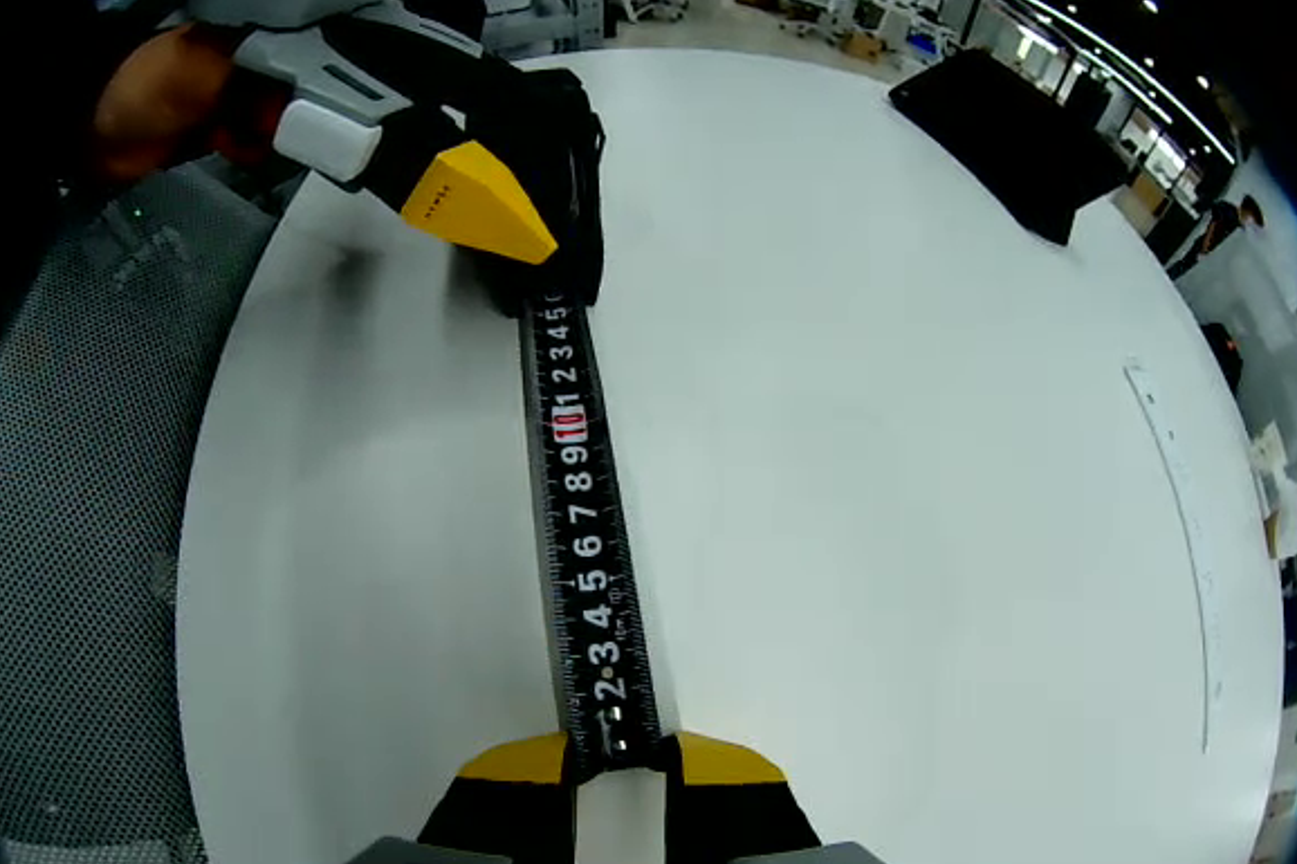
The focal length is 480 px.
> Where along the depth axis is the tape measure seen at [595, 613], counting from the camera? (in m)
0.119 meters from the camera.
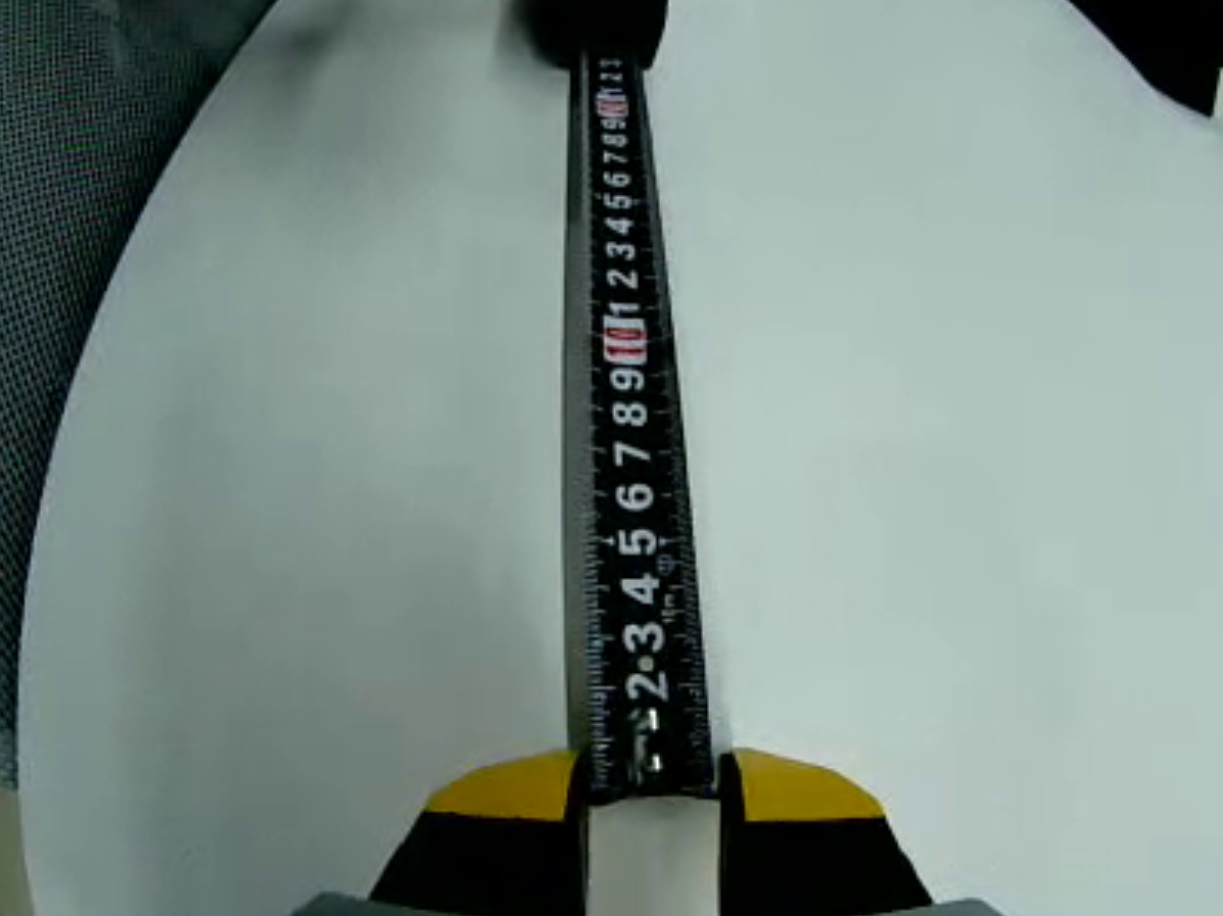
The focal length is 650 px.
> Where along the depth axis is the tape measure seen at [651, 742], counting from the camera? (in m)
0.108 meters from the camera.
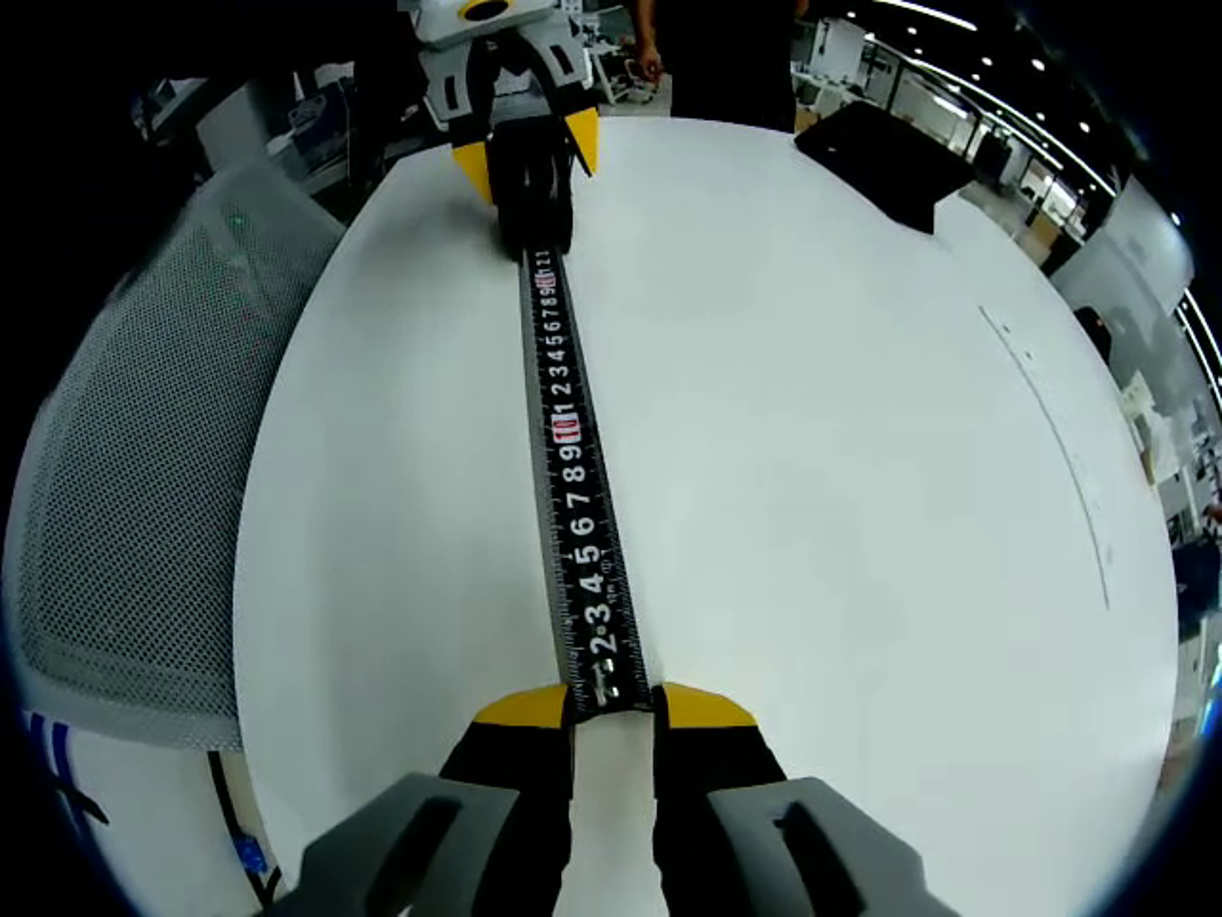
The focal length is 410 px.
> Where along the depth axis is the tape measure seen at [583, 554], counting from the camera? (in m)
0.135 meters from the camera.
